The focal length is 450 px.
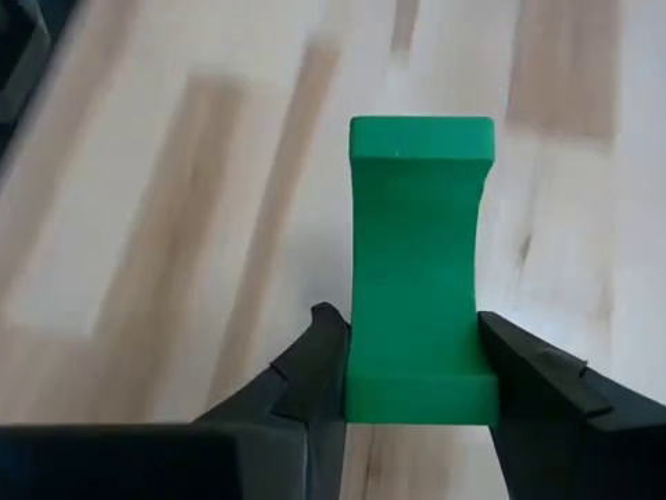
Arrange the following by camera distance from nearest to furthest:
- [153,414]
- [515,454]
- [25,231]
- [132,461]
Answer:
[132,461] → [515,454] → [153,414] → [25,231]

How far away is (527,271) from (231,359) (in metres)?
0.109

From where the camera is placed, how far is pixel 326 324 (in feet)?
0.316

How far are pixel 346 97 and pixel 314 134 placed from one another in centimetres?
2.1

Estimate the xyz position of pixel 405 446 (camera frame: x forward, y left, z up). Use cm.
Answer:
(14.4, -2.4, -6.4)

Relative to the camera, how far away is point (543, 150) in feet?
0.567

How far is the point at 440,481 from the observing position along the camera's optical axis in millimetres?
140

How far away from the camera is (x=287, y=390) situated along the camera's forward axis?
0.219ft

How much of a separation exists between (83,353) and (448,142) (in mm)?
139

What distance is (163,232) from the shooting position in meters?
0.169

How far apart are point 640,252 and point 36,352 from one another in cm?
21.7

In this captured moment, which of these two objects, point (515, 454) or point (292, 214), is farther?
point (292, 214)

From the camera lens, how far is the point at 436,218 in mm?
94

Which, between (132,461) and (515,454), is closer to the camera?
(132,461)

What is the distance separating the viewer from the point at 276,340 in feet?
0.512

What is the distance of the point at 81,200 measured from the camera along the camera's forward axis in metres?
0.175

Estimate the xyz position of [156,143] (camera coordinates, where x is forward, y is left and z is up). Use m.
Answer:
(0.180, 0.068, 0.041)

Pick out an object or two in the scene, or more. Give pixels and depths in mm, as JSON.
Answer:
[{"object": "green arch block", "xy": [418, 264], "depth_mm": 94}]
